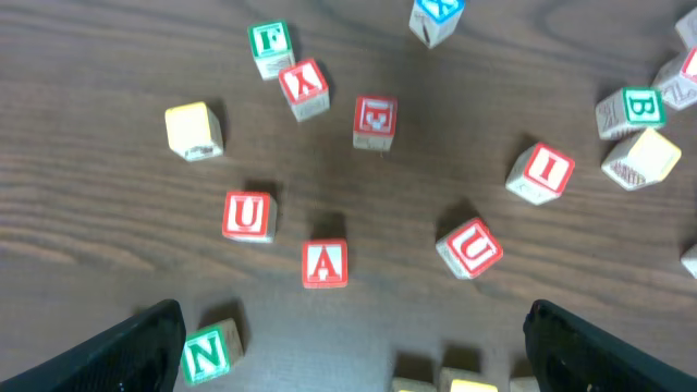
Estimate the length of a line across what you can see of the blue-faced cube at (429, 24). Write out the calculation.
Actual size ≈ 3.9 cm
Opposite edges: (410, 24), (456, 24)
Size in the image = 456 - 410 = 46 px
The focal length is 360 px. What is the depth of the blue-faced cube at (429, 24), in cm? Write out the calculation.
Distance = focal length · actual size / size in the image = 360 · 3.9 / 46 = 30.5 cm
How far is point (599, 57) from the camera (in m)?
0.310
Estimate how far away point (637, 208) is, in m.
0.279
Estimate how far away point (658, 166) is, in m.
0.255
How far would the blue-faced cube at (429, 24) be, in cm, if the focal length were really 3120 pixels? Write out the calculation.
Distance = focal length · actual size / size in the image = 3120 · 3.9 / 46 = 264.5 cm
